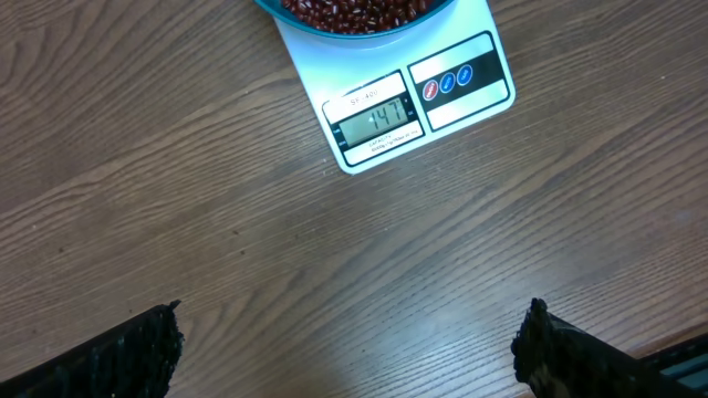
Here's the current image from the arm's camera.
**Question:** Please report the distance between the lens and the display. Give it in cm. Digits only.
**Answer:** 28.8

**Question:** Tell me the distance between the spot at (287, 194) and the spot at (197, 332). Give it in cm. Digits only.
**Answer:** 15.8

